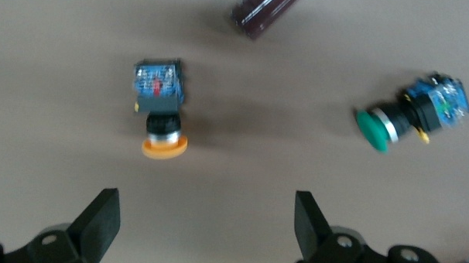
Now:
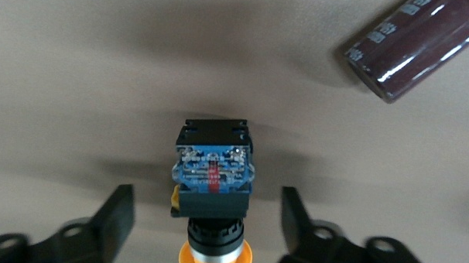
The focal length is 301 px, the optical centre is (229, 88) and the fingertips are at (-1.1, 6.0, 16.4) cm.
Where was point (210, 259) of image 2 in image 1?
[160, 137]
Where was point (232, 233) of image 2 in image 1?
[171, 122]
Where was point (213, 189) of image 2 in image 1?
[156, 94]
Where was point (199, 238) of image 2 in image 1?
[151, 125]
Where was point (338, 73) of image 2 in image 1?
[230, 28]
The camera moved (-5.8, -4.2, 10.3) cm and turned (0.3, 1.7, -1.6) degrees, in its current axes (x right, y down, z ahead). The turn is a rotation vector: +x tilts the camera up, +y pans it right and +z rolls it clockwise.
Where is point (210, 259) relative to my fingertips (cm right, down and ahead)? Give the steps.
In image 1: (160, 137)
Lens distortion: small
Corrected for the turn = (160, 137) rotated by (-0.3, -1.7, 1.6) degrees = (149, 137)
Parallax in y = 137 − 259 = -122 px
Pixels from centre = 137 − 88 = 49 px
Depth = (focal length × move down − pixels from centre × move ahead) ÷ parallax = (301 × (-4.2) − 49 × 10.3) ÷ (-122) = (-1264.2 − 504.7) ÷ (-122) = -1768.9 ÷ (-122) = 14.5 cm
Right of the camera = (x − centre x) × depth ÷ focal length = (210 − 229) × 14.5 ÷ 301 = -0.9 cm
Down from the camera = (y − centre y) × depth ÷ focal length = (259 − 88) × 14.5 ÷ 301 = 8.2 cm
Offset = (right, down, depth) − fingertips = (-0.9, 8.2, 14.5) − (-1.1, 6.0, 16.4) = (0.2, 2.2, -1.9) cm
Would closing now pinch that exact spot? no
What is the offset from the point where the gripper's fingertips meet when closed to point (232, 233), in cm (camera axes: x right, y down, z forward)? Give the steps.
In image 1: (171, 122)
Lens distortion: small
Corrected for the turn = (171, 122) rotated by (-0.3, -1.7, 1.6) degrees = (161, 122)
Parallax in y = 122 − 233 = -111 px
Pixels from centre = 122 − 88 = 34 px
Depth = (focal length × move down − pixels from centre × move ahead) ÷ parallax = (301 × (-4.2) − 34 × 10.3) ÷ (-111) = (-1264.2 − 350.2) ÷ (-111) = -1614.4 ÷ (-111) = 14.5 cm
Right of the camera = (x − centre x) × depth ÷ focal length = (232 − 229) × 14.5 ÷ 301 = 0.1 cm
Down from the camera = (y − centre y) × depth ÷ focal length = (233 − 88) × 14.5 ÷ 301 = 7.0 cm
Offset = (right, down, depth) − fingertips = (0.1, 7.0, 14.5) − (-1.1, 6.0, 16.4) = (1.2, 1.0, -1.9) cm
Would closing now pinch that exact spot? yes
